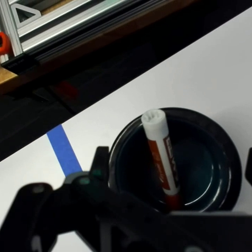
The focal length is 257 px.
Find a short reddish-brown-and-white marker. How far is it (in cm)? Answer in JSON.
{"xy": [162, 157], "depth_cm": 20.9}
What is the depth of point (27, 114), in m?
1.236
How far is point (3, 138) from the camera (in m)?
1.257
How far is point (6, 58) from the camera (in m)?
0.342
